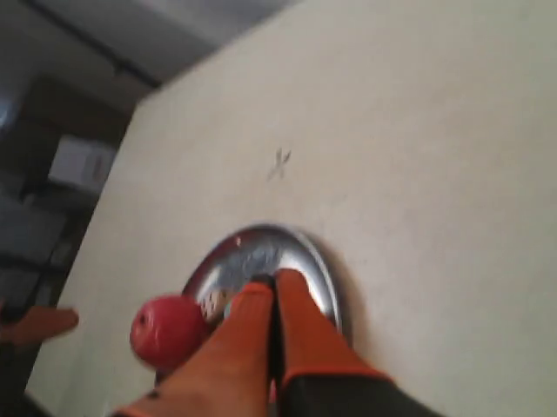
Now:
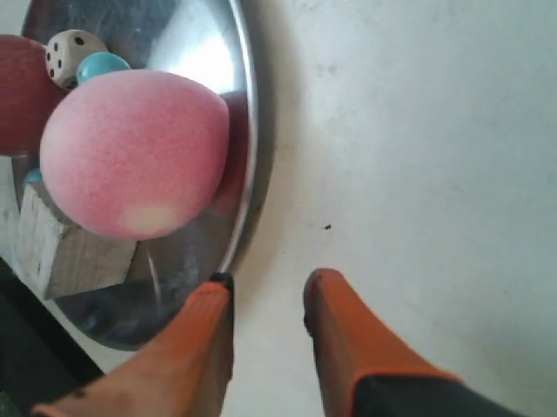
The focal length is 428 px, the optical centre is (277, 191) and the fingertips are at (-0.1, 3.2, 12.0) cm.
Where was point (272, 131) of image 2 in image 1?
[349, 327]
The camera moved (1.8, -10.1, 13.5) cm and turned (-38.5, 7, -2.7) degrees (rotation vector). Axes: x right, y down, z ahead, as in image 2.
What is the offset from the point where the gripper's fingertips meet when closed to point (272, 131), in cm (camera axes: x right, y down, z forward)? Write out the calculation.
Same point in image 1: (349, 327)
Lens distortion: small
Corrected for the turn = (349, 327) rotated by (38.5, -7, 2.7) degrees = (295, 30)
Shift in y = 30 − 131 = -101 px
Pixels from centre = 30 − 191 = -161 px
Depth = (focal length × move down − pixels from centre × move ahead) ÷ shift = (428 × (-10.1) − (-161) × 13.5) ÷ (-101) = (-4322.8 − (-2173.5)) ÷ (-101) = -2149.3 ÷ (-101) = 21.3 cm
Right of the camera = (x − centre x) × depth ÷ focal length = (272 − 277) × 21.3 ÷ 428 = -0.2 cm
Down from the camera = (y − centre y) × depth ÷ focal length = (131 − 191) × 21.3 ÷ 428 = -3.0 cm
From the fingertips = (right, down, depth) − fingertips = (-0.2, -3.0, 21.3) − (-0.1, 3.2, 12.0) = (-0.1, -6.2, 9.3) cm
Would the fingertips close on that exact spot? no
